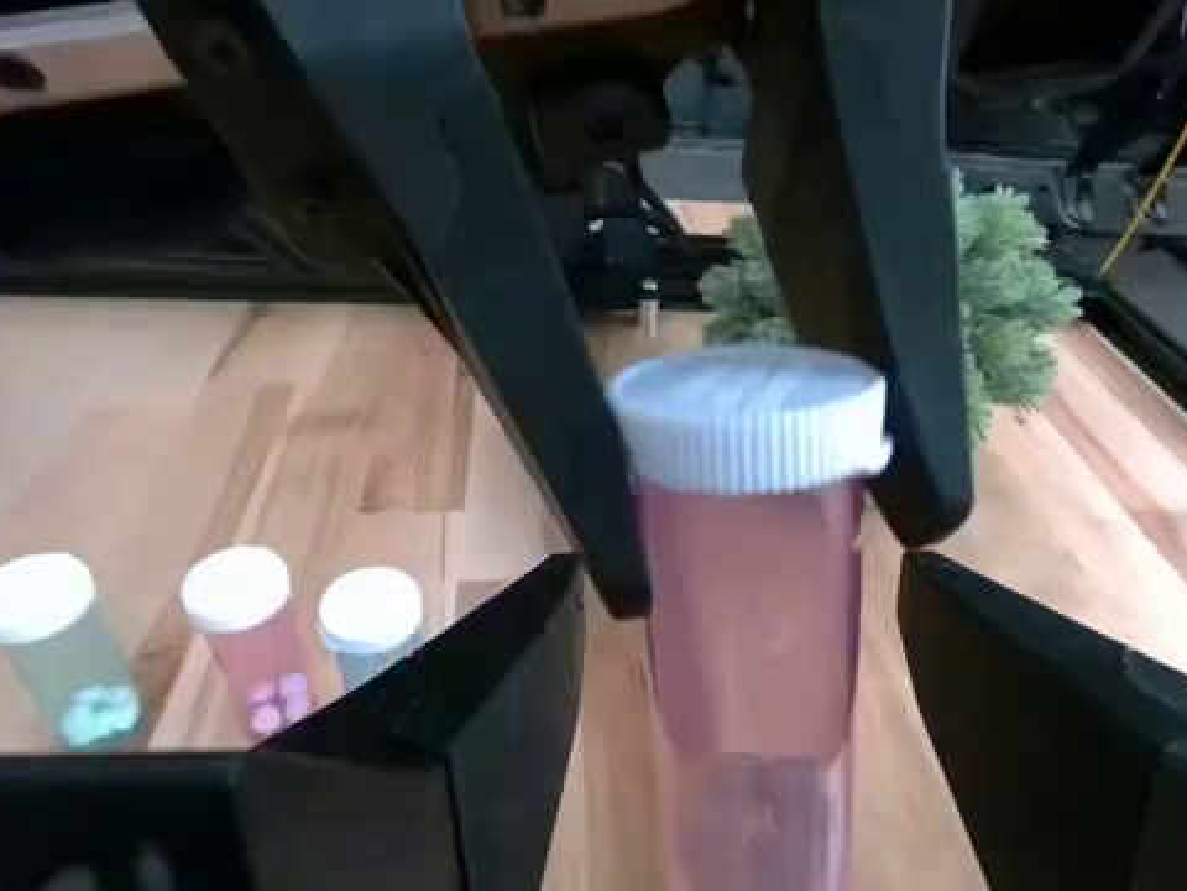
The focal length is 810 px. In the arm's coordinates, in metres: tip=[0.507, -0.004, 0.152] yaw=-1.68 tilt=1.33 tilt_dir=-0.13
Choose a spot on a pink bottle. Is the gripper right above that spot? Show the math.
Pink bottle: pixel (743, 617)
Where the gripper would land: (757, 583)
Offset right in the picture ≈ -0.004 m
Offset up in the picture ≈ -0.018 m
Picture right, in the arm's axes = (cos(yaw), sin(yaw)) = (cos(-1.68), sin(-1.68)) = (-0.109, -0.994)
Picture up, in the arm's axes = (-sin(yaw), cos(yaw)) = (0.994, -0.109)
Move = offset right * picture right + offset up * picture up = -0.004 * (-0.109, -0.994) + (-0.018) * (0.994, -0.109) = (-0.017, 0.006) m
Target = tip + move = (0.507, -0.004) + (-0.017, 0.006) = (0.490, 0.002) m
Length of the move = sqrt((-0.017)^2 + 0.006^2) = 0.018 m
Lined up (within 0.02 m)? 0.018 < 0.02, so yes
